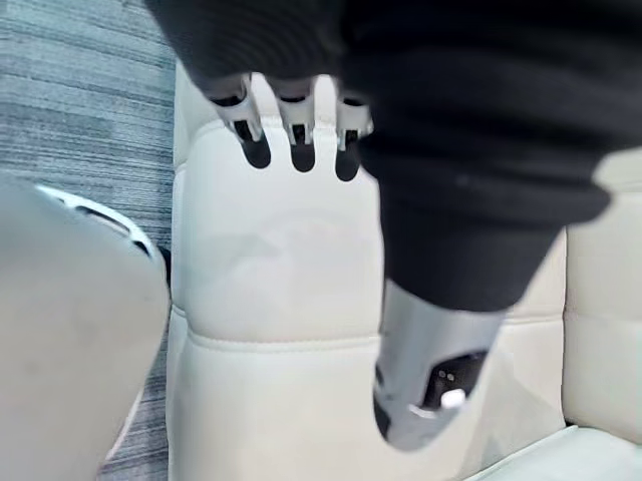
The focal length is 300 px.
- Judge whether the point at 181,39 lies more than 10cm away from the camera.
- no
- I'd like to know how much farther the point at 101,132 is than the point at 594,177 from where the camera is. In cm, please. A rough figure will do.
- Around 46cm deeper.
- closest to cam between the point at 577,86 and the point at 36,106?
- Closer: the point at 577,86
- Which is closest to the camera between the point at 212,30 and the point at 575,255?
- the point at 212,30
